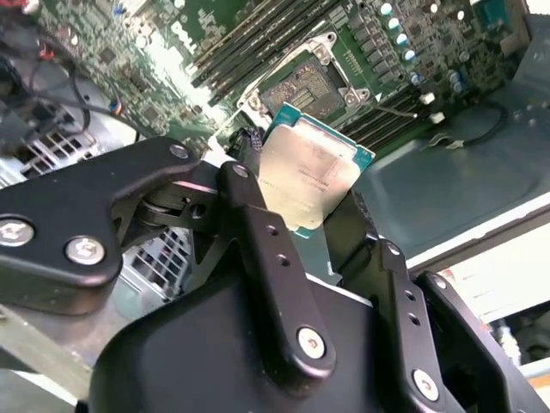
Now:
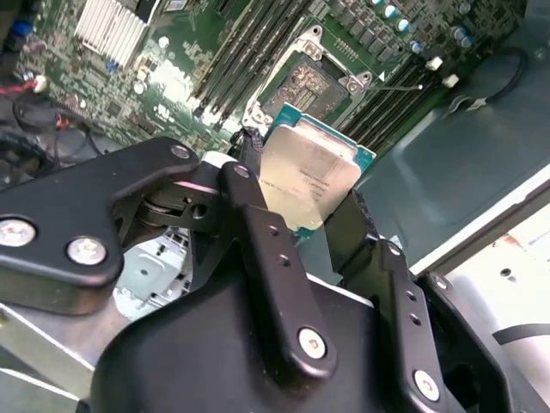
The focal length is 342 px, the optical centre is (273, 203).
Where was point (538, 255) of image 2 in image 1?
[467, 291]
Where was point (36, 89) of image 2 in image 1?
[25, 10]
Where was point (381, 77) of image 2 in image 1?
[377, 97]
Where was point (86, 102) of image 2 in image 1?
[78, 40]
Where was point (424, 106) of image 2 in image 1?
[408, 133]
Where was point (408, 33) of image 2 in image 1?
[411, 63]
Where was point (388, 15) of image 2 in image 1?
[398, 42]
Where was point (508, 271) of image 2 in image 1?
hidden
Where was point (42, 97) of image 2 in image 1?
[30, 20]
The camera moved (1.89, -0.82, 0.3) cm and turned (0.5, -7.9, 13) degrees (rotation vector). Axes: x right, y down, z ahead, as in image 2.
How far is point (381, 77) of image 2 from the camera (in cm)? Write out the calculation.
In image 1: (377, 97)
Lens distortion: small
With the camera's turn undone = (377, 97) rotated by (-0.5, 7.9, -13) degrees = (402, 68)
Disparity in x = 402 − 381 = 21 px
Pixels from centre = 402 − 273 = 129 px
Depth = (focal length × move right − pixels from centre × move ahead) / disparity = (342 × 1.89 − 129 × 0.3) / 21 = (646.38 − 38.7) / 21 = 607.68 / 21 = 28.9 cm
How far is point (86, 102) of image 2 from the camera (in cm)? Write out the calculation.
In image 1: (78, 40)
Lens distortion: small
With the camera's turn undone = (78, 40) rotated by (-0.5, 7.9, -13) degrees = (108, 94)
Disparity in x = 108 − 86 = 22 px
Pixels from centre = 108 − 273 = -165 px
Depth = (focal length × move right − pixels from centre × move ahead) / disparity = (342 × 1.89 − (-165) × 0.3) / 22 = (646.38 − (-49.5)) / 22 = 695.88 / 22 = 31.6 cm
